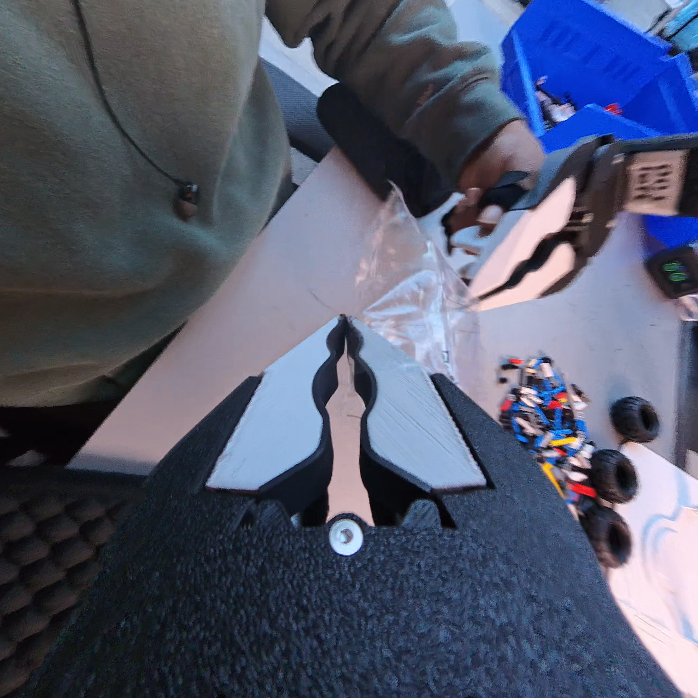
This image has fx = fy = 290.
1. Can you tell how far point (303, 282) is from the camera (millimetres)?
283 millimetres.
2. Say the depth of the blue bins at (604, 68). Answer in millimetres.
474 millimetres.
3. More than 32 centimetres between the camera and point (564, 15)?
Yes.
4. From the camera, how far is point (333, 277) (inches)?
11.6 inches.
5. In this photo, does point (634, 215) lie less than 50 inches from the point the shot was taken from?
Yes.
